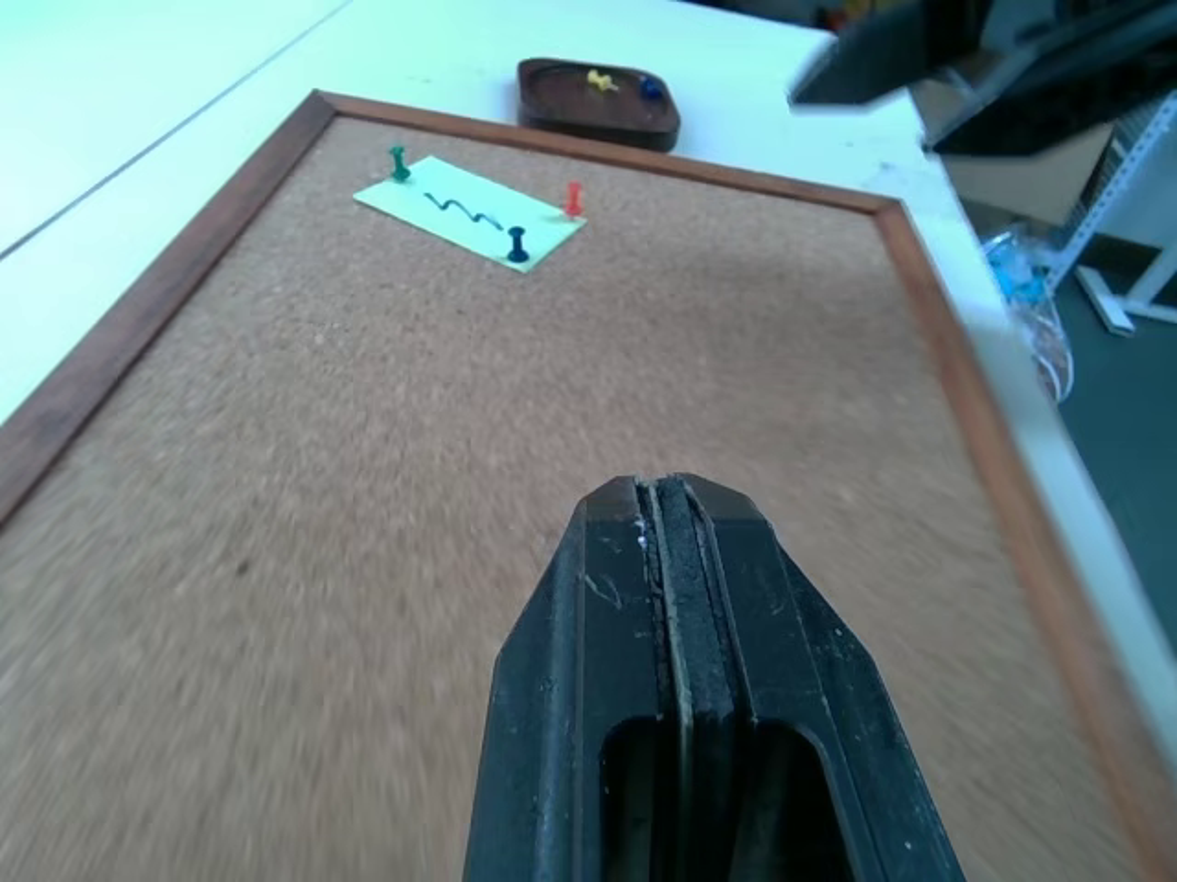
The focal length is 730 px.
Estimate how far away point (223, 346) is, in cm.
22.5
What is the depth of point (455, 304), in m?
0.26
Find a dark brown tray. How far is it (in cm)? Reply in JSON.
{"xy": [558, 100], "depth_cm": 39.7}
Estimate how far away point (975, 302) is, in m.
0.34
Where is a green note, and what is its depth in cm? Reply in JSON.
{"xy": [501, 210], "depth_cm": 30.5}
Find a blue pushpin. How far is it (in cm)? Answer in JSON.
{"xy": [517, 256], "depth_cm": 28.0}
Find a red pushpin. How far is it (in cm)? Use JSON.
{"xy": [574, 210], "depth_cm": 30.9}
